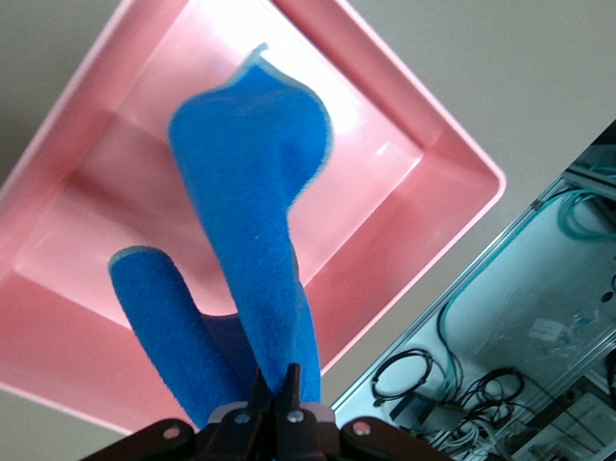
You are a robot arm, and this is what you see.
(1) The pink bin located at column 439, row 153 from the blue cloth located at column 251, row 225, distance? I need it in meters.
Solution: 0.22 m
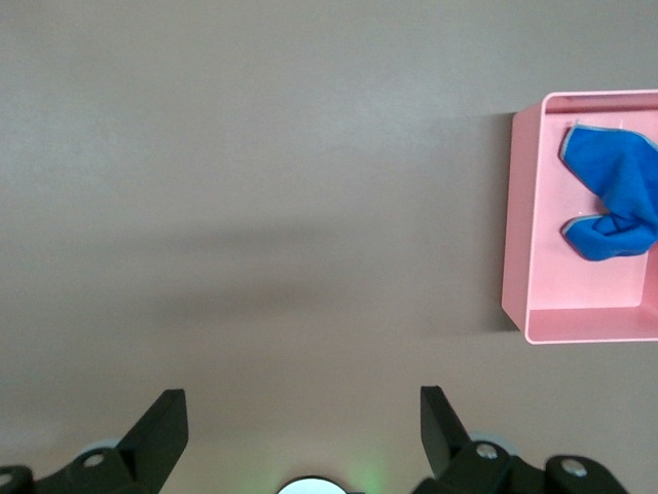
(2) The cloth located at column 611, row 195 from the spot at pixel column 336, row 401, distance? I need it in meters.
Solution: 0.53 m
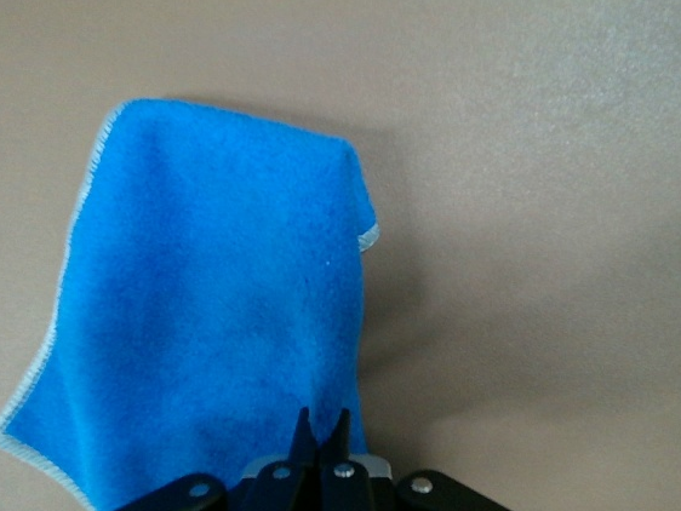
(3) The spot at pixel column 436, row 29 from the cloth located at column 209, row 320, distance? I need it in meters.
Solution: 0.13 m
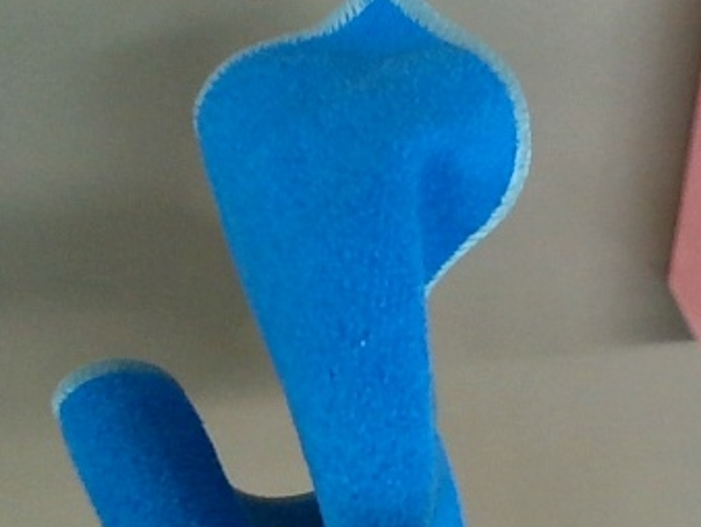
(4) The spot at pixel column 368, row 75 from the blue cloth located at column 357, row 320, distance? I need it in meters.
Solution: 0.06 m
